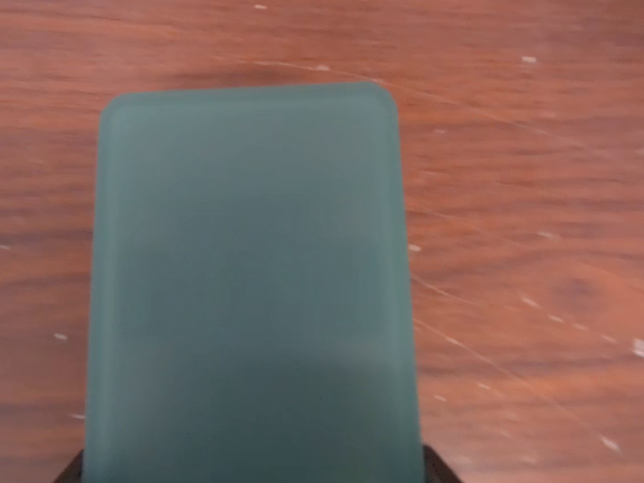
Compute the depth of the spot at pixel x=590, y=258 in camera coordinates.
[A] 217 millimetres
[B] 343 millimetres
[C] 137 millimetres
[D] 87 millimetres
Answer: C
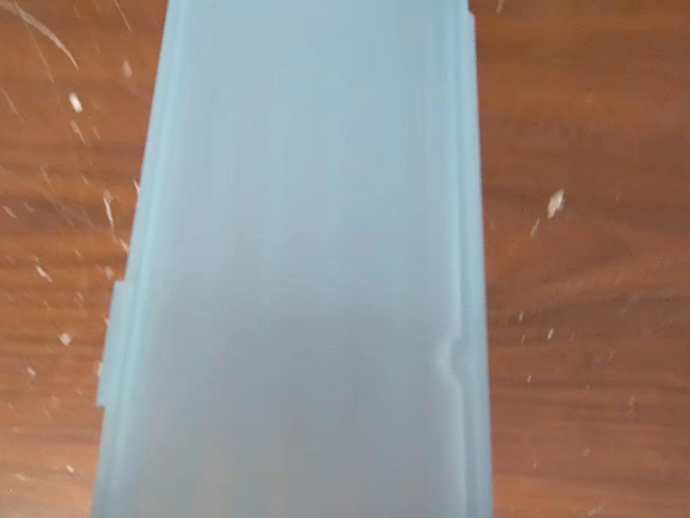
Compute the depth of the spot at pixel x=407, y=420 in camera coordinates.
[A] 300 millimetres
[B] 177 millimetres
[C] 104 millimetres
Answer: C
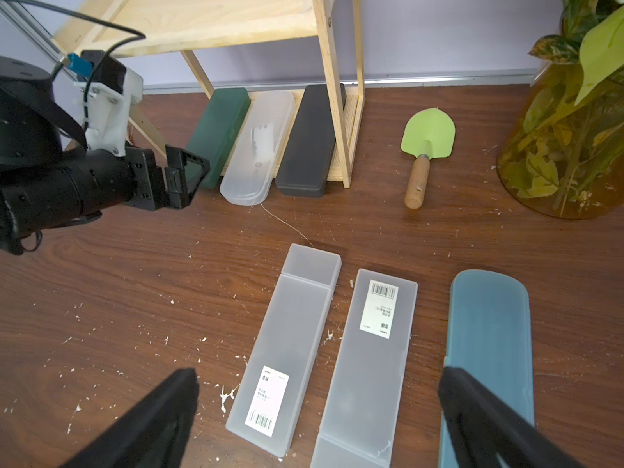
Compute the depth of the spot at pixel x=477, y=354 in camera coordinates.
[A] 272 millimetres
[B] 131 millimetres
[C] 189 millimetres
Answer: A
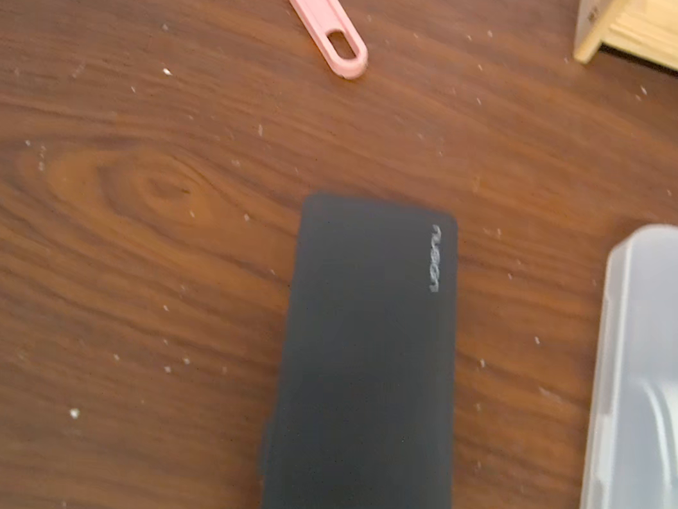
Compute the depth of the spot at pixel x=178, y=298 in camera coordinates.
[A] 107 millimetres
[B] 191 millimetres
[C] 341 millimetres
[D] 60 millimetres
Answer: B
